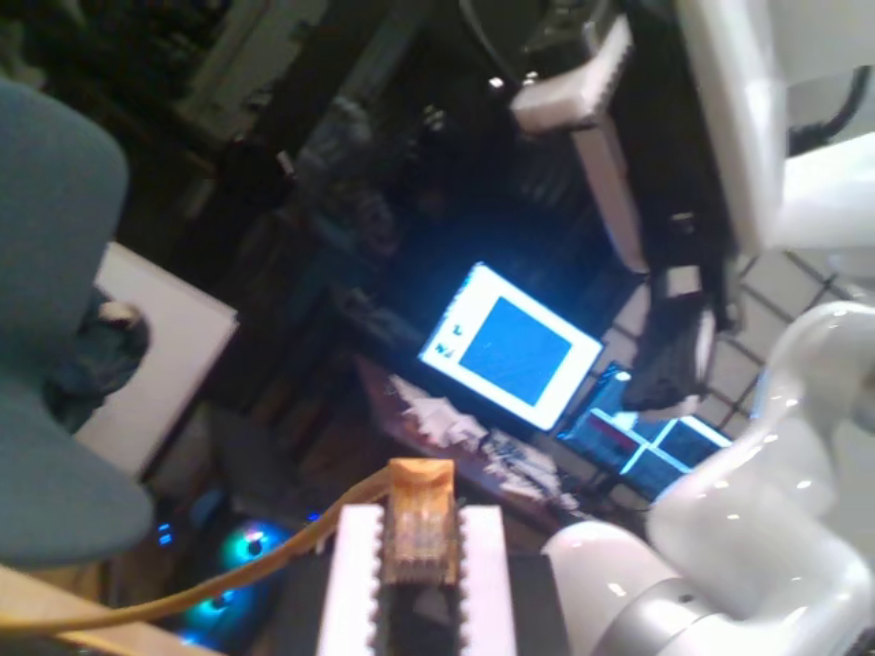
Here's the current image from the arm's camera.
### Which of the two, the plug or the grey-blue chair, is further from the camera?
the grey-blue chair

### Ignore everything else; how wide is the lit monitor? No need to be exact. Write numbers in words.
one foot

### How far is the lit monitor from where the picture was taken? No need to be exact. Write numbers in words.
seven feet

